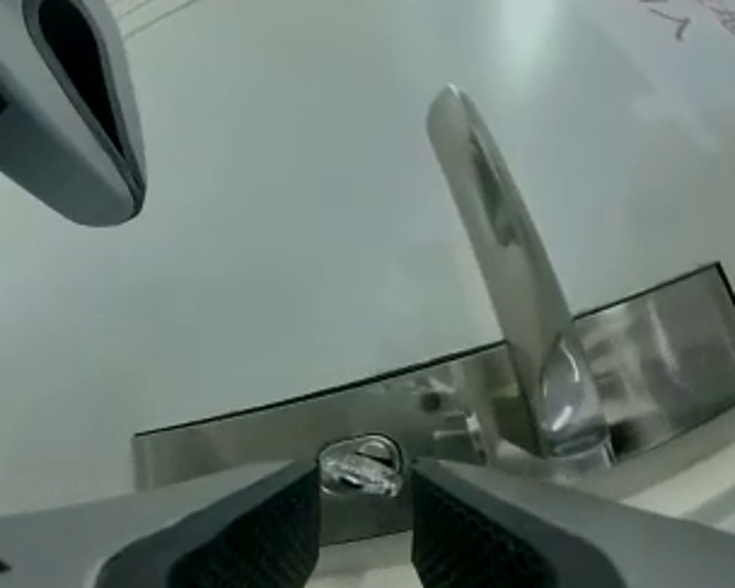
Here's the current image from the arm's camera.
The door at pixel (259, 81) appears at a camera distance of 25 centimeters.
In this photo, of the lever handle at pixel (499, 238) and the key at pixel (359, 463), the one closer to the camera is the lever handle.
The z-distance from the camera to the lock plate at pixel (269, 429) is 17 centimeters.
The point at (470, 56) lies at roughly 22 centimeters from the camera.
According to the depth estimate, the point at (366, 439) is 16 centimeters from the camera.
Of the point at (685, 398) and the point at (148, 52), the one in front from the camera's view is the point at (685, 398).
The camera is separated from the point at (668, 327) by 15 centimeters.
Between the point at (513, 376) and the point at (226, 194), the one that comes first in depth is the point at (513, 376).
